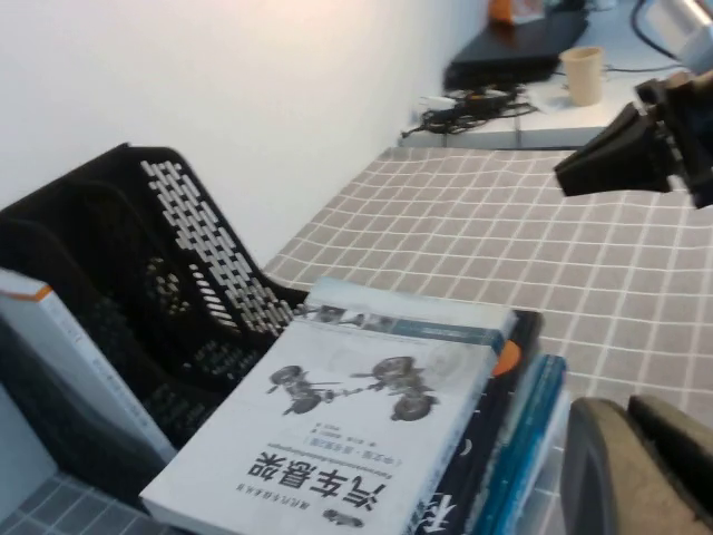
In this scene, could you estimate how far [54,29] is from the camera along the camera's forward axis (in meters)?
0.678

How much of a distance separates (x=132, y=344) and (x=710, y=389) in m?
0.539

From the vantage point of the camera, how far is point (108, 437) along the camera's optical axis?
0.606 m

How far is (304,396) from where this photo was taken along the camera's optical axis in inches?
20.90

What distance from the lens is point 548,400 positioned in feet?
1.814

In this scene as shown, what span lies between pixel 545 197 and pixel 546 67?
0.467 meters

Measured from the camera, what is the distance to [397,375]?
52.0 cm

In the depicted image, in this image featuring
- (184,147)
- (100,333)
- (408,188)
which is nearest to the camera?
(100,333)

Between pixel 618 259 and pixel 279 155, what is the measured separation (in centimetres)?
48.8

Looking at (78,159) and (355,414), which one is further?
(78,159)

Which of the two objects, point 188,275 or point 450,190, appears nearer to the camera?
point 188,275

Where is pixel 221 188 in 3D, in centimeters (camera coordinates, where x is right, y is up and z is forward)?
(-17.4, 11.7, 89.4)

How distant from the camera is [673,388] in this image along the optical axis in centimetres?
61.6

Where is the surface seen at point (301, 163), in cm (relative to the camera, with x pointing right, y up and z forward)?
(-7.8, 17.5, 103.5)

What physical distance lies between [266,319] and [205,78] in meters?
0.332

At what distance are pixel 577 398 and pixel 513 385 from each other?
0.154 meters

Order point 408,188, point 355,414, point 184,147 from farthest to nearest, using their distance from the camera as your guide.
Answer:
point 408,188
point 184,147
point 355,414

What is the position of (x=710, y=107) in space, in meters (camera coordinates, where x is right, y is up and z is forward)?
(0.218, 0.103, 0.412)

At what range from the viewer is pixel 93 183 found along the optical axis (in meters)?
0.698

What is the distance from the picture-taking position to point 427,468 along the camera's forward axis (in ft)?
1.440

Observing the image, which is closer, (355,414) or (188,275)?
(355,414)

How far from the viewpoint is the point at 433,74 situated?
1.381 meters

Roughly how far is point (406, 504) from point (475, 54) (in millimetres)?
1174
